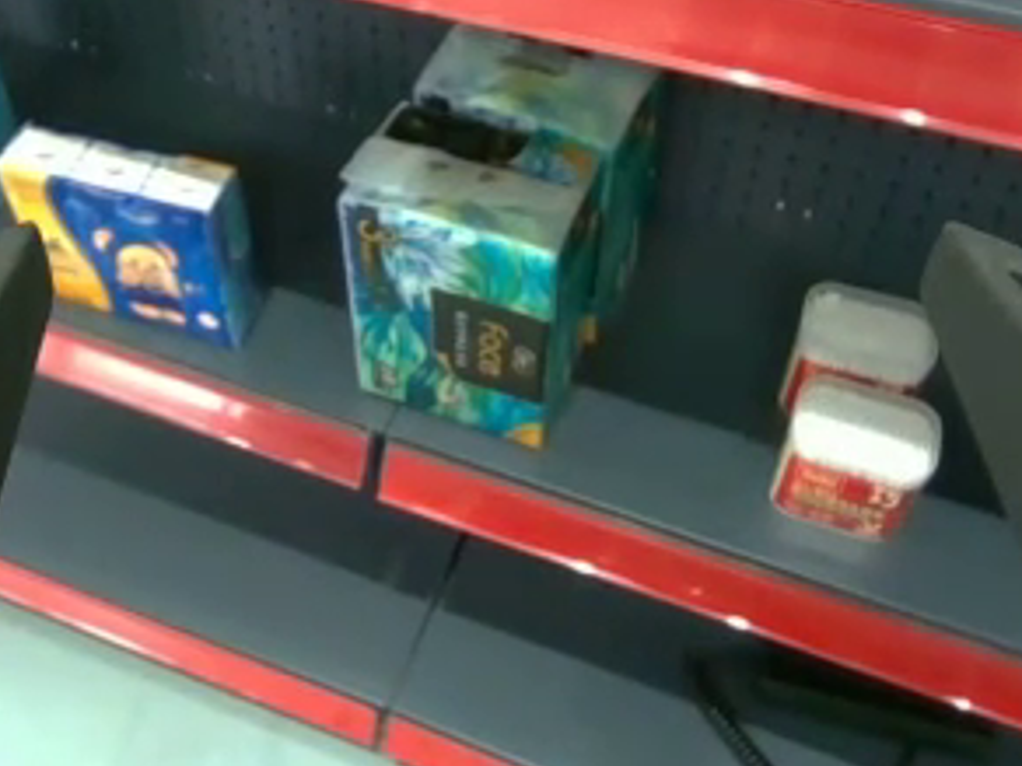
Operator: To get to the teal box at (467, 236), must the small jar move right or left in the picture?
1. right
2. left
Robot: 2.
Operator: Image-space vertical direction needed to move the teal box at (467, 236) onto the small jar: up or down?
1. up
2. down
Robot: 2.
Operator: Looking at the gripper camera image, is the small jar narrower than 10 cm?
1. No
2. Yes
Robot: 2.
